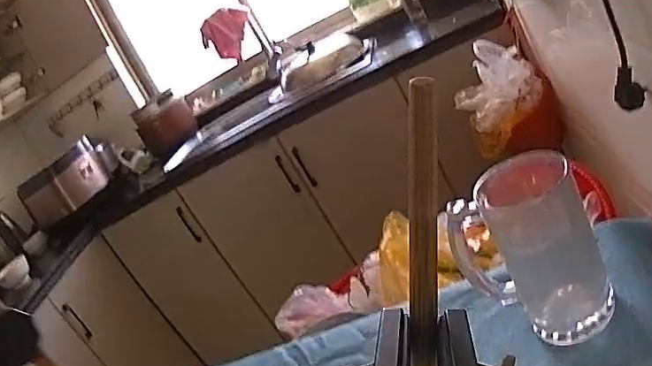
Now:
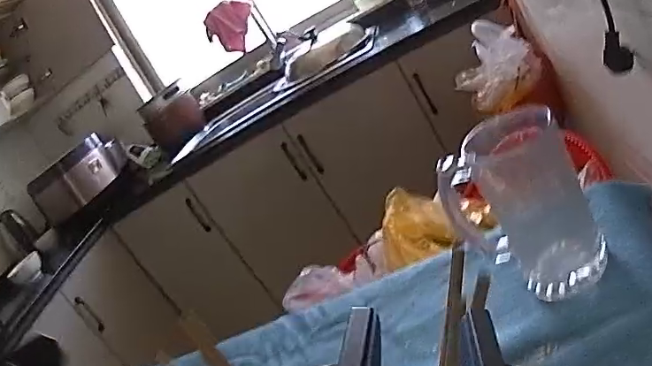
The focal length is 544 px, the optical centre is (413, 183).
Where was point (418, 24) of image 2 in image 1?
[417, 40]
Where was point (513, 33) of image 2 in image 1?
[515, 53]
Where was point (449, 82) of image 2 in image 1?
[448, 101]
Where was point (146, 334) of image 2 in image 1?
[135, 345]
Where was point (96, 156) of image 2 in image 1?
[87, 160]
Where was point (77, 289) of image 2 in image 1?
[65, 295]
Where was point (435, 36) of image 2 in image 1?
[435, 53]
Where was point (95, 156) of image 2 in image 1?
[86, 160]
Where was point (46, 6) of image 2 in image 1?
[41, 5]
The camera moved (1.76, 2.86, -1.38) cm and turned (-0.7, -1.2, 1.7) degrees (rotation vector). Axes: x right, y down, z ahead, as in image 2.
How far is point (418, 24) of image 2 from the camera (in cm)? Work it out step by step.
In image 1: (417, 40)
Lens distortion: small
With the camera's turn undone = (417, 40) rotated by (0.7, 1.2, -1.7) degrees = (424, 33)
Parallax in y = 33 - 24 = 9 px, too small to triangulate
Depth by eye ~ 146.3 cm
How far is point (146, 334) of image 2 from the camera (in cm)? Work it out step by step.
In image 1: (135, 345)
Lens distortion: too large to triangulate
Depth by eye ~ 156.7 cm
